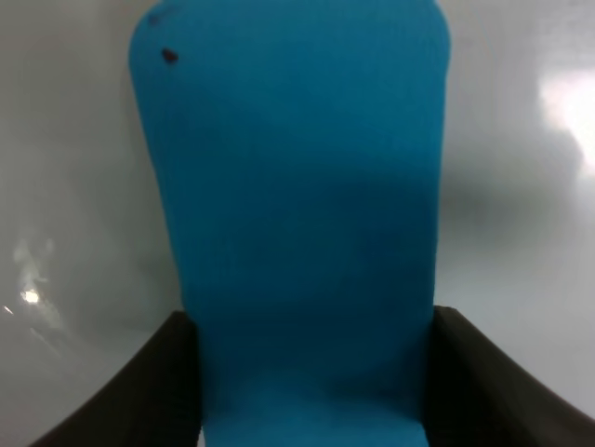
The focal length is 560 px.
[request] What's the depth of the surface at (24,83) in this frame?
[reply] 4.2 inches
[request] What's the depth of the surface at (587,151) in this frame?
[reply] 4.1 inches
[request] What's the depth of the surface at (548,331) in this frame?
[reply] 4.7 inches
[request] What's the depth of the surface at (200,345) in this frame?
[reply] 4.5 inches
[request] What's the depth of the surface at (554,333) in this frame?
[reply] 4.7 inches
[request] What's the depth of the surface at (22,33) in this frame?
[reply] 4.0 inches
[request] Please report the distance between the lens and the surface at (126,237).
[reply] 4.6 inches
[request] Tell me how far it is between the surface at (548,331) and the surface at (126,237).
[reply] 3.6 inches
